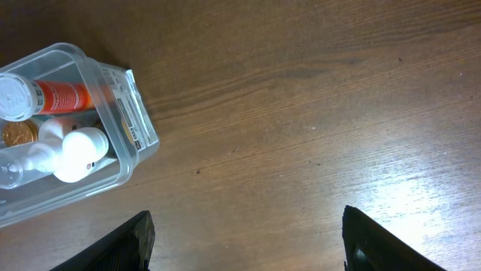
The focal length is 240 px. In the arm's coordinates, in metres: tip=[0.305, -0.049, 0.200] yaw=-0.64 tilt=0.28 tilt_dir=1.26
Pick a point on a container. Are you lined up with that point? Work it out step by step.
Container: at (58, 64)
Going straight down, the gripper lands at: (255, 135)
Error right in the image ≈ -0.178 m
Error up in the image ≈ 0.076 m
Image right, in the arm's axes = (cos(yaw), sin(yaw)) = (cos(-0.64), sin(-0.64)) = (0.802, -0.597)
Image up, in the arm's axes = (-sin(yaw), cos(yaw)) = (0.597, 0.802)
Move = error right * image right + error up * image up = -0.178 * (0.802, -0.597) + 0.076 * (0.597, 0.802) = (-0.097, 0.167) m
Goal = tip + move = (0.305, -0.049) + (-0.097, 0.167) = (0.208, 0.118) m
Length of the move = sqrt((-0.097)^2 + 0.167^2) = 0.193 m
Lined up (within 0.02 m)? 0.193 >= 0.02, so no
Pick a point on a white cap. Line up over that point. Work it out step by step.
White cap: at (86, 141)
Going straight down, the gripper lands at: (255, 135)
Error right in the image ≈ -0.137 m
Error up in the image ≈ 0.010 m (as if seen from straight overhead; perspective puts the point's pixel below the landing spot)
Image right, in the arm's axes = (cos(yaw), sin(yaw)) = (cos(-0.64), sin(-0.64)) = (0.802, -0.597)
Image up, in the arm's axes = (-sin(yaw), cos(yaw)) = (0.597, 0.802)
Move = error right * image right + error up * image up = -0.137 * (0.802, -0.597) + 0.010 * (0.597, 0.802) = (-0.104, 0.090) m
Goal = tip + move = (0.305, -0.049) + (-0.104, 0.090) = (0.201, 0.041) m
Length of the move = sqrt((-0.104)^2 + 0.090^2) = 0.138 m
Already lined up (within 0.02 m)? 0.138 >= 0.02, so no
